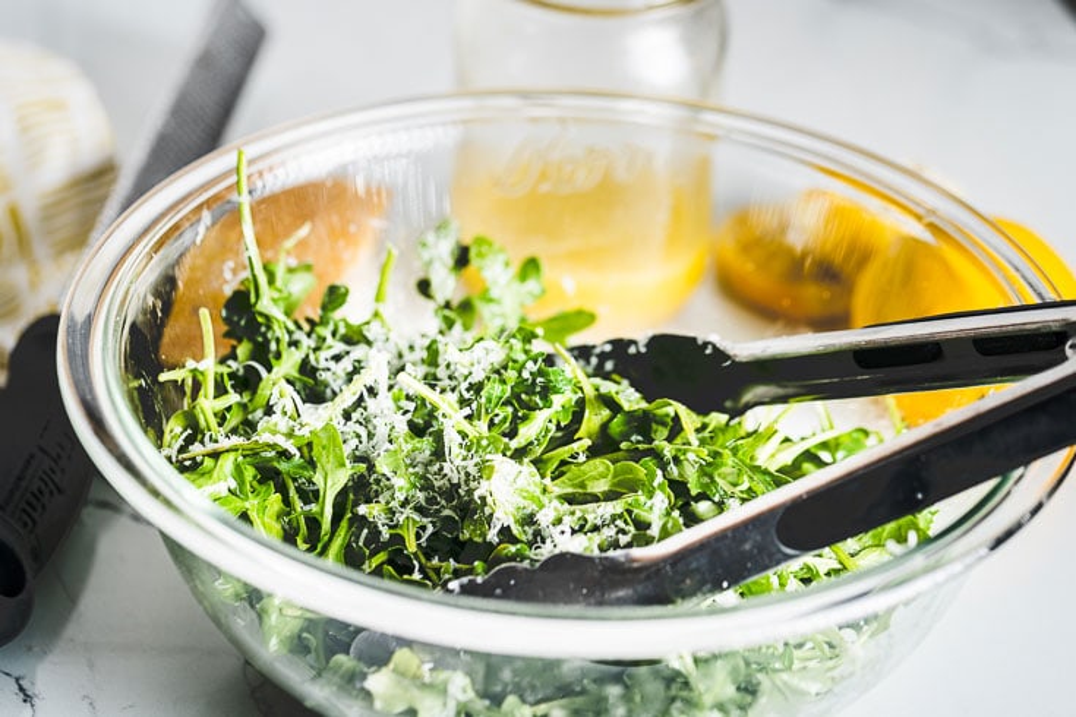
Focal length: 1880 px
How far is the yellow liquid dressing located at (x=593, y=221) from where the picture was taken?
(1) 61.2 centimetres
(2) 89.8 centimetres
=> 1
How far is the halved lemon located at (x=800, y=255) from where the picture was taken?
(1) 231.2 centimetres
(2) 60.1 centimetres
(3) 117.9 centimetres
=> 2
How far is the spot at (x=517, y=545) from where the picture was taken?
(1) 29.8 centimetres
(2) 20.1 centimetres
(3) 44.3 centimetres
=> 3
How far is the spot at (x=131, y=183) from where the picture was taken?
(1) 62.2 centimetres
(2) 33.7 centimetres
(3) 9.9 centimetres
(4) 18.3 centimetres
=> 1
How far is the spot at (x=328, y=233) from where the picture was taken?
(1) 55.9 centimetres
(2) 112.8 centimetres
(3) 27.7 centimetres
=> 1
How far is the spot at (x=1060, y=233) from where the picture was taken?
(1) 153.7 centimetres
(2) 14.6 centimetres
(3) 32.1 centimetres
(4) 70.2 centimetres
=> 4
